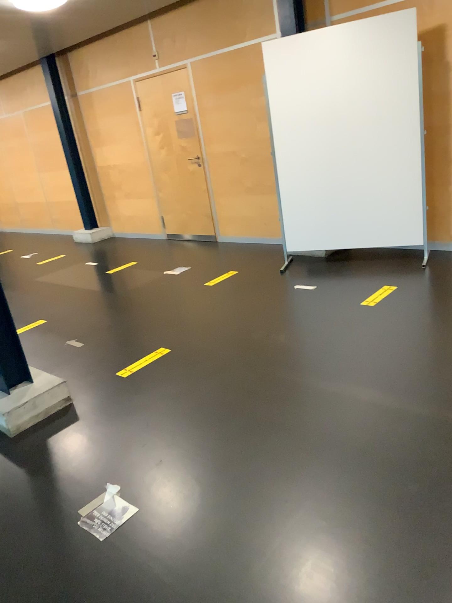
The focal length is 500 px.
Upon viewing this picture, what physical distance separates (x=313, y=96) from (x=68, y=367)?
2891mm

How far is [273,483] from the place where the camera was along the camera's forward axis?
2.01 metres

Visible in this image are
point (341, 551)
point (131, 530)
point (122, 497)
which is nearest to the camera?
point (341, 551)

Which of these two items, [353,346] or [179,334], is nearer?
[353,346]

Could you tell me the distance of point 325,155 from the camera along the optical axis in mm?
4297

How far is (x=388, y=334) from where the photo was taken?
3094 millimetres

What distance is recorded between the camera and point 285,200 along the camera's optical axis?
457cm

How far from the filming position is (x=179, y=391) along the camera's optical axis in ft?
9.39

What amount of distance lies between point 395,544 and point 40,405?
6.39 feet

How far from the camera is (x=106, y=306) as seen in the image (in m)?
4.50

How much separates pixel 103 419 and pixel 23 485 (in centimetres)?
53

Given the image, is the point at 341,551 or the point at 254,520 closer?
the point at 341,551

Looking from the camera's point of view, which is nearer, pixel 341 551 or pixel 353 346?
pixel 341 551

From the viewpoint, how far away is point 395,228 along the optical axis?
430cm

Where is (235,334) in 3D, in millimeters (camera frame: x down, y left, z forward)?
(275, -73, 3471)

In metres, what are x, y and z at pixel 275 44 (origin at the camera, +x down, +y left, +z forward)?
(-2.05, -0.41, 4.10)

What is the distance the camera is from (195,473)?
7.05 feet

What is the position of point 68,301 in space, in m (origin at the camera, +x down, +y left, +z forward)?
(0.06, 1.49, 4.76)

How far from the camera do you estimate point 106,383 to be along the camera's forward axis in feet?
10.1

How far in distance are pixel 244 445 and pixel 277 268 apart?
2721 millimetres

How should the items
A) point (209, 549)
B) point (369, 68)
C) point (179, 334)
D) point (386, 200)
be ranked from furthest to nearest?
1. point (386, 200)
2. point (369, 68)
3. point (179, 334)
4. point (209, 549)

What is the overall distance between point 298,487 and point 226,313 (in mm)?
2038

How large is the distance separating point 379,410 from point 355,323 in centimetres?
105
